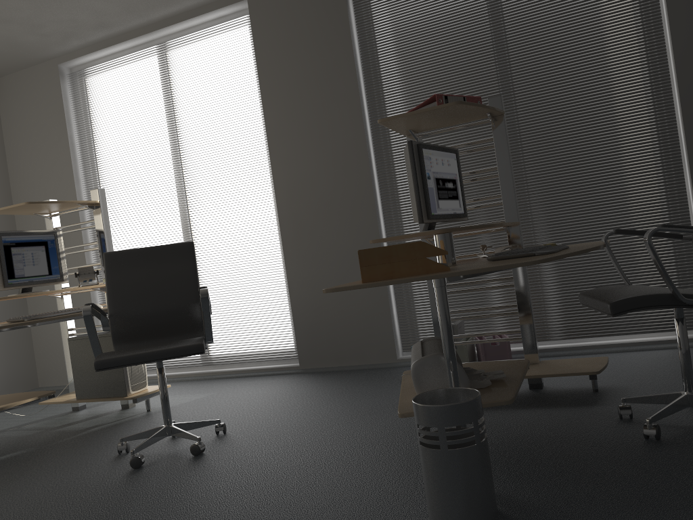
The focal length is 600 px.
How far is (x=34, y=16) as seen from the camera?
457 centimetres

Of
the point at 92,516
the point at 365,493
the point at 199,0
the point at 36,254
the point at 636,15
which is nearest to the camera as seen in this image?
the point at 365,493

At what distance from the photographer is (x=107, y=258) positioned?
10.7ft

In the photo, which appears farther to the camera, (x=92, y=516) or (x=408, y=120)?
(x=408, y=120)

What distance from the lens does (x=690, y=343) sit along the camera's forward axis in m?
3.63

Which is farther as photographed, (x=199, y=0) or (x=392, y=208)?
(x=199, y=0)

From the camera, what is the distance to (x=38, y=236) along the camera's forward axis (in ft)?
13.1

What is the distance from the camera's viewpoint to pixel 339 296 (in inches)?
177

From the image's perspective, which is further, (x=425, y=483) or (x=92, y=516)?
(x=92, y=516)

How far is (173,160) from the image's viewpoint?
5.10 meters

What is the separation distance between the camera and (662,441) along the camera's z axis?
86.2 inches

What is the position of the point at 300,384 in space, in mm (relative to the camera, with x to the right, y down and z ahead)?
(-326, 872, 4214)

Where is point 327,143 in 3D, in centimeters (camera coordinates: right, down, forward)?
(-14, -87, 447)

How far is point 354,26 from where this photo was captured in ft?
14.6

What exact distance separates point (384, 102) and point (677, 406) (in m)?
2.85

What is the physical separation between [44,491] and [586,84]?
378 cm

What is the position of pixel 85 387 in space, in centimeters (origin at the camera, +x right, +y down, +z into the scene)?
(-176, 86, 404)

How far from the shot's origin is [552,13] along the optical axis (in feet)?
12.8

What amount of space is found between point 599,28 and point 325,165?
2.04 m

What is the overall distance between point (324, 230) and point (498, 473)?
268cm

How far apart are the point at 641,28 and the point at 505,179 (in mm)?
1511

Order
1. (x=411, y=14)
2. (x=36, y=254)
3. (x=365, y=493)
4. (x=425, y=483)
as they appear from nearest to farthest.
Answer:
1. (x=425, y=483)
2. (x=365, y=493)
3. (x=36, y=254)
4. (x=411, y=14)

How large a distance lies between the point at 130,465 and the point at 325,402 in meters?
1.18
